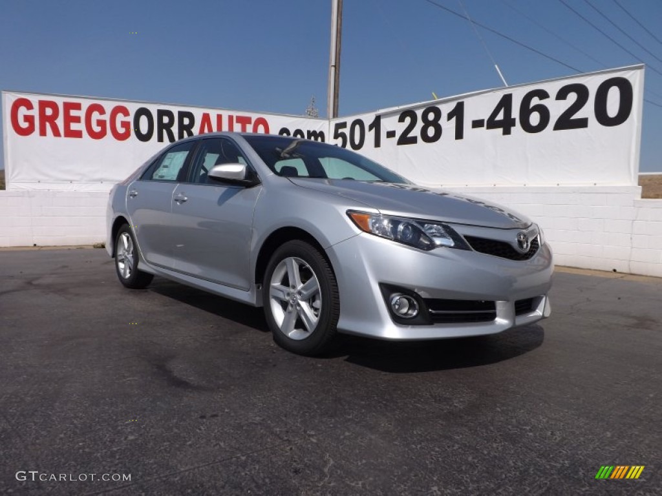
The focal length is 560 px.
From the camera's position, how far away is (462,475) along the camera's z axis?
218cm

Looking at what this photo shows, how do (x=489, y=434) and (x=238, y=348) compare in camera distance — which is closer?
(x=489, y=434)

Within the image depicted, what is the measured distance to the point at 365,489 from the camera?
2.06 m

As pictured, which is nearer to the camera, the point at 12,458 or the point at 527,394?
the point at 12,458

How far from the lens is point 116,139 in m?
11.3

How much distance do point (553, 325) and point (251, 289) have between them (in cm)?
257

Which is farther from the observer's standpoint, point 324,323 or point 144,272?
point 144,272

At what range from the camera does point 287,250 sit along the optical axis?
359 cm

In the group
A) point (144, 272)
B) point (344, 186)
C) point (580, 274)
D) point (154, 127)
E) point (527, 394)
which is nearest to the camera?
point (527, 394)

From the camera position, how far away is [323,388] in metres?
3.05

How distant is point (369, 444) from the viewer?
2410 mm

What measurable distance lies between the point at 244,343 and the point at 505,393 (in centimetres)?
177

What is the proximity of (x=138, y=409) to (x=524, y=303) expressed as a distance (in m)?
2.30

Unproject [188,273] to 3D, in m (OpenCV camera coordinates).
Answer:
(-1.17, 0.21, 4.62)

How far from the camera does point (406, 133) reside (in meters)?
11.4

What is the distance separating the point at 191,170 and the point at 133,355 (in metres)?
1.81

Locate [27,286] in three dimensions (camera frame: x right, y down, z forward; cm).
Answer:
(-331, 42, 614)

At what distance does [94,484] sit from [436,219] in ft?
6.90

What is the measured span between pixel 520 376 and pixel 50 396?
2596mm

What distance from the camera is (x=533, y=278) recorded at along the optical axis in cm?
345

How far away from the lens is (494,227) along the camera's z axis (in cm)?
336

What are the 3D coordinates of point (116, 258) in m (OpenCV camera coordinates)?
(-2.35, 0.12, 6.18)

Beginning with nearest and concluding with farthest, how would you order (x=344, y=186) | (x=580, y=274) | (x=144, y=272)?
1. (x=344, y=186)
2. (x=144, y=272)
3. (x=580, y=274)
